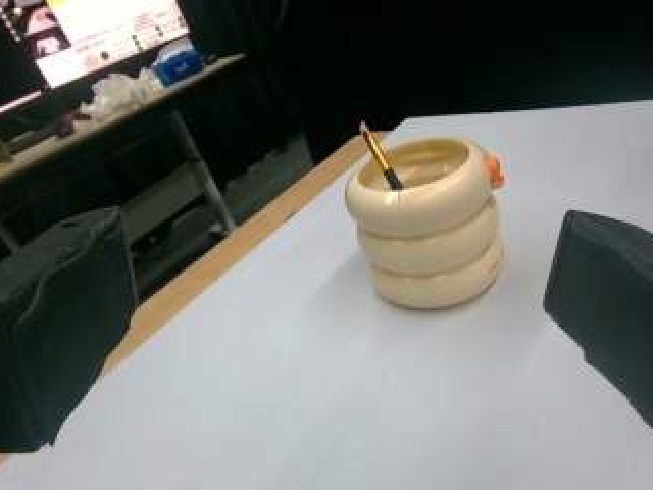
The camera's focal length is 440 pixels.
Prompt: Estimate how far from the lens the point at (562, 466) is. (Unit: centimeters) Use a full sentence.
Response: The distance from the camera to the point at (562, 466) is 21.6 centimeters.

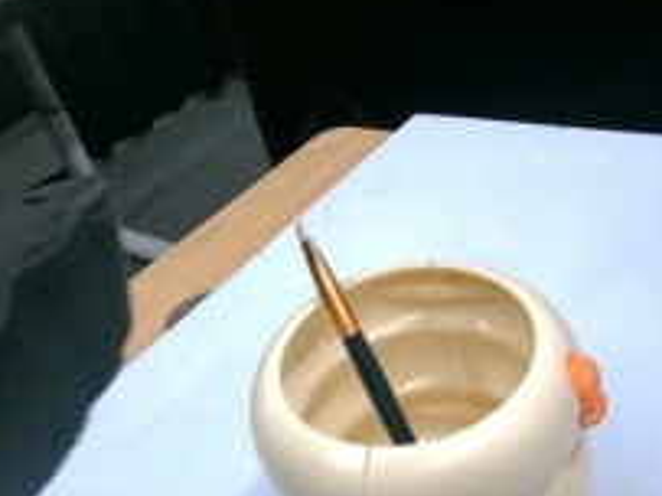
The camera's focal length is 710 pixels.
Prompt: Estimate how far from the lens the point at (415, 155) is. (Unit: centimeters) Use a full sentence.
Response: The distance from the camera to the point at (415, 155) is 53.3 centimeters.

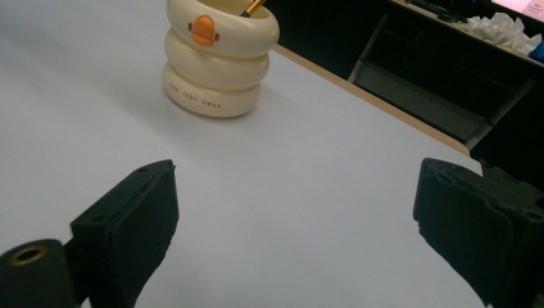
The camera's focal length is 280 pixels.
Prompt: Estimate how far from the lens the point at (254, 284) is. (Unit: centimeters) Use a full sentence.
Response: The distance from the camera to the point at (254, 284) is 16.8 centimeters.

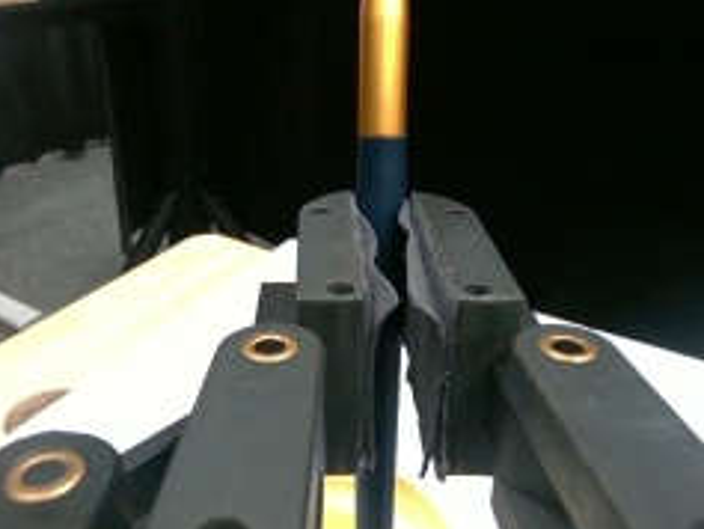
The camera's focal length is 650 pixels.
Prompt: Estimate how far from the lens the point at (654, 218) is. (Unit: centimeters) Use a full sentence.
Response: The distance from the camera to the point at (654, 218) is 79.4 centimeters.

